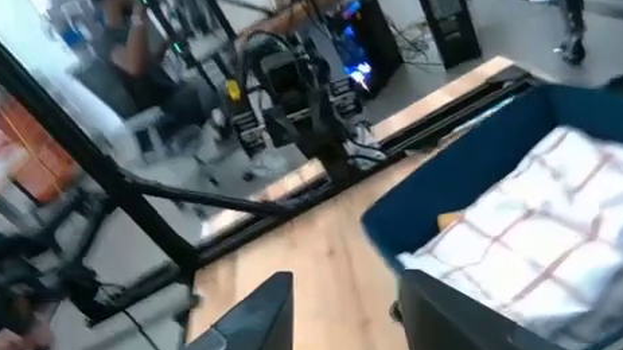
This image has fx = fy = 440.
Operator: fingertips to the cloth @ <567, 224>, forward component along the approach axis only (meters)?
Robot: 0.309 meters.
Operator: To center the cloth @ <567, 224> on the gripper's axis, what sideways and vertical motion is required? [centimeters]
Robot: 25.0 centimeters right and 10.1 centimeters down.
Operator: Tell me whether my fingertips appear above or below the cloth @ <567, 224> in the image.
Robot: Below.
